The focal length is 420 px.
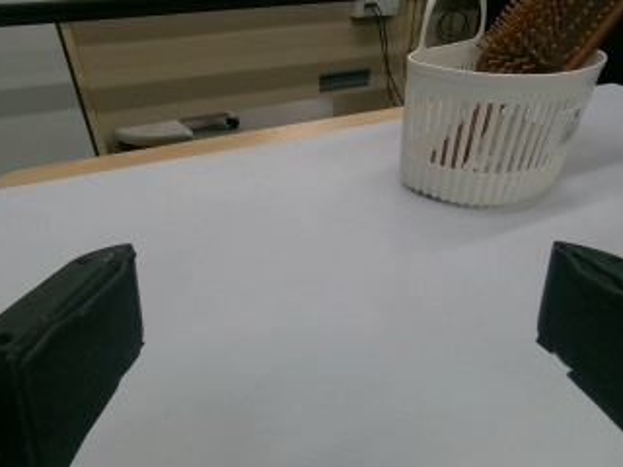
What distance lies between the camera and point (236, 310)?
0.239 metres

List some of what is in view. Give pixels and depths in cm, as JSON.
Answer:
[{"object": "hairbrush", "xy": [549, 34], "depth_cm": 33.3}, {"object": "basket", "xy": [495, 137], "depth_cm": 29.1}]

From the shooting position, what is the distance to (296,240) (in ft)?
0.974

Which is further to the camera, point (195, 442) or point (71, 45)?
point (71, 45)

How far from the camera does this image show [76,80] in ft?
3.973

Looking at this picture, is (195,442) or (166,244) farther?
(166,244)

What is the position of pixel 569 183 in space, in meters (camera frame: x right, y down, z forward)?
(0.218, -0.042, 0.366)

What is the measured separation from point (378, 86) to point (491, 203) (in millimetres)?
1458

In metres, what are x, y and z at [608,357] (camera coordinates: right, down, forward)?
(0.054, 0.022, 0.078)

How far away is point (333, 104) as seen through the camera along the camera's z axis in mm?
1633

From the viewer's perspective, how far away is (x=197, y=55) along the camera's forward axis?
132.7 centimetres

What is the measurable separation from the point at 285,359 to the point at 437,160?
7.41 inches

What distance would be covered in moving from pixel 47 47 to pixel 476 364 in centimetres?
135.1

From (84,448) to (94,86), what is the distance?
132.4 cm

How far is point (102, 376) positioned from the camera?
0.073 metres

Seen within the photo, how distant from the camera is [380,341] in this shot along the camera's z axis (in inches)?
8.66

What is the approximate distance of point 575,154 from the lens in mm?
414

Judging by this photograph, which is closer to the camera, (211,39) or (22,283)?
(22,283)
